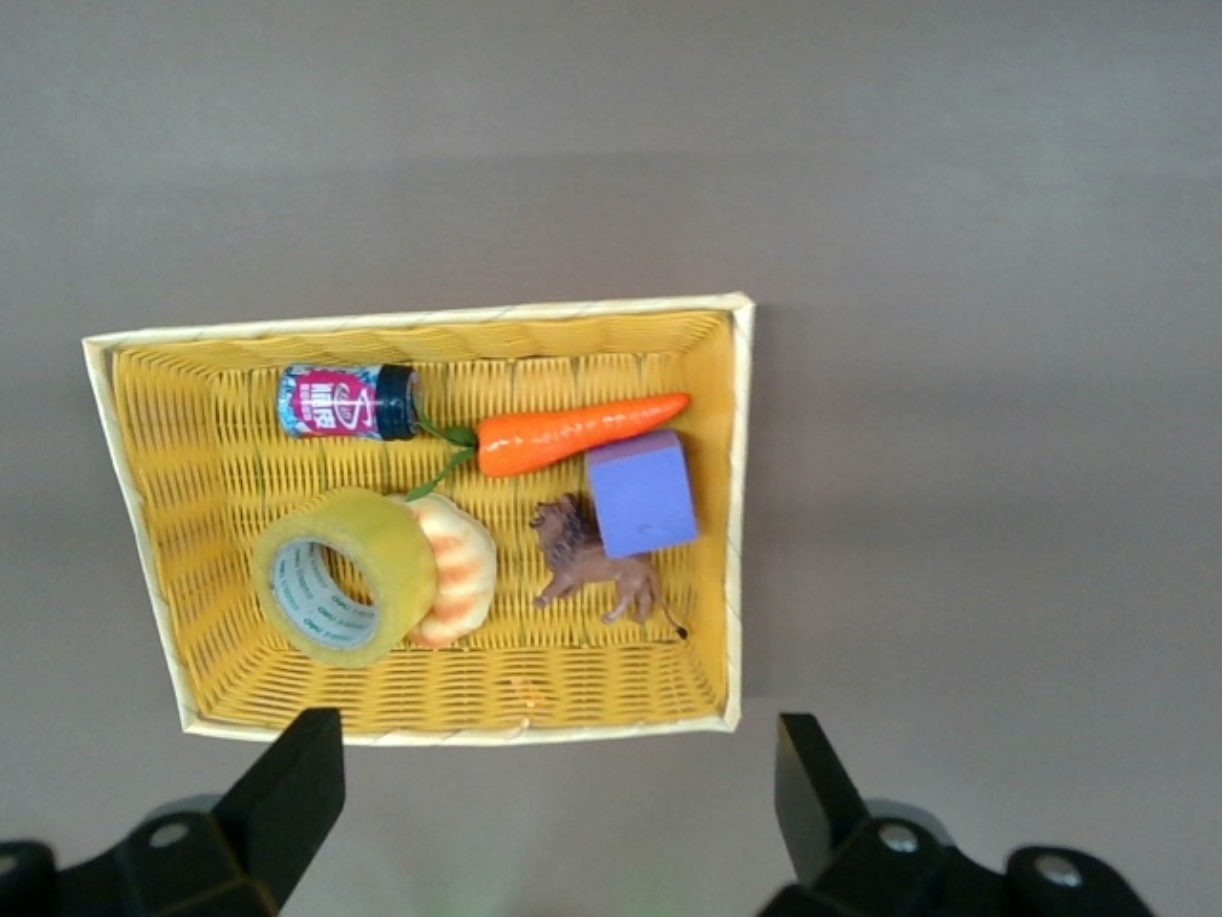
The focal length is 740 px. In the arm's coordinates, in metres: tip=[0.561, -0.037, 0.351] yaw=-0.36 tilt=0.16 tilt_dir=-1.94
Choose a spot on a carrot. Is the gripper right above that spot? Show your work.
Carrot: at (573, 434)
Where the gripper would land: (594, 419)
Offset right in the image ≈ -0.013 m
Offset up in the image ≈ -0.009 m
Image right, in the arm's axes = (cos(yaw), sin(yaw)) = (cos(-0.36), sin(-0.36)) = (0.936, -0.352)
Image up, in the arm's axes = (-sin(yaw), cos(yaw)) = (0.352, 0.936)
Move = offset right × image right + offset up × image up = -0.013 × (0.936, -0.352) + (-0.009) × (0.352, 0.936) = (-0.015, -0.004) m
Target = tip + move = (0.561, -0.037) + (-0.015, -0.004) = (0.546, -0.041) m
Distance to move = √((-0.015)² + (-0.004)²) = 0.016 m
Lined up (within 0.02 m)? 0.016 < 0.02, so yes
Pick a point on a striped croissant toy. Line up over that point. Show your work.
Striped croissant toy: at (457, 566)
Where the gripper would land: (594, 419)
Offset right in the image ≈ -0.093 m
Offset up in the image ≈ -0.098 m
Image right, in the arm's axes = (cos(yaw), sin(yaw)) = (cos(-0.36), sin(-0.36)) = (0.936, -0.352)
Image up, in the arm's axes = (-sin(yaw), cos(yaw)) = (0.352, 0.936)
Move = offset right × image right + offset up × image up = -0.093 × (0.936, -0.352) + (-0.098) × (0.352, 0.936) = (-0.122, -0.059) m
Target = tip + move = (0.561, -0.037) + (-0.122, -0.059) = (0.439, -0.096) m
Distance to move = √((-0.122)² + (-0.059)²) = 0.136 m
Lined up already (within 0.02 m)? 0.136 ≥ 0.02, so no
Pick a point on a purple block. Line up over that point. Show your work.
Purple block: at (642, 491)
Where the gripper would land: (594, 419)
Offset right in the image ≈ 0.030 m
Offset up in the image ≈ -0.039 m
Image right, in the arm's axes = (cos(yaw), sin(yaw)) = (cos(-0.36), sin(-0.36)) = (0.936, -0.352)
Image up, in the arm's axes = (-sin(yaw), cos(yaw)) = (0.352, 0.936)
Move = offset right × image right + offset up × image up = 0.030 × (0.936, -0.352) + (-0.039) × (0.352, 0.936) = (0.014, -0.047) m
Target = tip + move = (0.561, -0.037) + (0.014, -0.047) = (0.575, -0.084) m
Distance to move = √(0.014² + (-0.047)²) = 0.049 m
Lined up already (within 0.02 m)? 0.049 ≥ 0.02, so no
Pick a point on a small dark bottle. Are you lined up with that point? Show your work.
Small dark bottle: at (348, 402)
Where the gripper would land: (594, 419)
Offset right in the image ≈ -0.150 m
Offset up in the image ≈ 0.017 m
Image right, in the arm's axes = (cos(yaw), sin(yaw)) = (cos(-0.36), sin(-0.36)) = (0.936, -0.352)
Image up, in the arm's axes = (-sin(yaw), cos(yaw)) = (0.352, 0.936)
Move = offset right × image right + offset up × image up = -0.150 × (0.936, -0.352) + 0.017 × (0.352, 0.936) = (-0.134, 0.069) m
Target = tip + move = (0.561, -0.037) + (-0.134, 0.069) = (0.427, 0.032) m
Distance to move = √((-0.134)² + 0.069²) = 0.151 m
Lined up (within 0.02 m)? 0.151 ≥ 0.02, so no
